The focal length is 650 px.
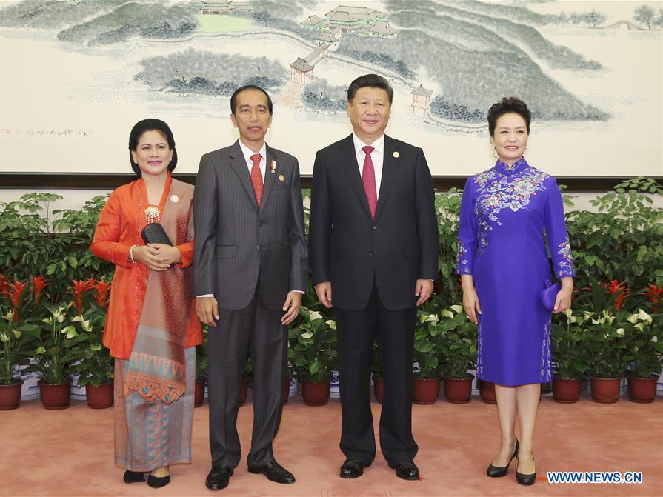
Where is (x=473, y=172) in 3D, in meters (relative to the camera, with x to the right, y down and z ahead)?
(1.08, -0.57, 4.92)

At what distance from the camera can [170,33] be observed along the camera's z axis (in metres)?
4.64

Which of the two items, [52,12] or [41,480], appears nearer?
[41,480]

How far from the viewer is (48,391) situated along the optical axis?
3705 millimetres

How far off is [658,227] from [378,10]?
8.19 ft

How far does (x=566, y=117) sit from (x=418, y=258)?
9.31 ft

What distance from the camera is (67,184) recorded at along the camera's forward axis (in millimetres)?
4607

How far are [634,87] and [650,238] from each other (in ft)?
4.31

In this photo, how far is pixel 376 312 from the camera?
2.77 metres

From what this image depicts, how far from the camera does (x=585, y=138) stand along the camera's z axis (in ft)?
16.3

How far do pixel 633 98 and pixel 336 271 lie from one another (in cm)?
350

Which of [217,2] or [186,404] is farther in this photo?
[217,2]

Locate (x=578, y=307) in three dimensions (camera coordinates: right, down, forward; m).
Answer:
(1.64, 0.39, 4.29)

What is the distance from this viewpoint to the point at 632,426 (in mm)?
3474

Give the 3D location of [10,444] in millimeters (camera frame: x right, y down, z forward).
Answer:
(-1554, 945, 3133)

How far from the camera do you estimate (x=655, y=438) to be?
326 cm

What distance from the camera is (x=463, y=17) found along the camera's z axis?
4868mm

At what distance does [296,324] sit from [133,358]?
165 cm

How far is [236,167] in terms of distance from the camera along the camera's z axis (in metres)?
2.66

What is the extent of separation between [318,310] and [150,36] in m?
2.31

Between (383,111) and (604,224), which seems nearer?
(383,111)
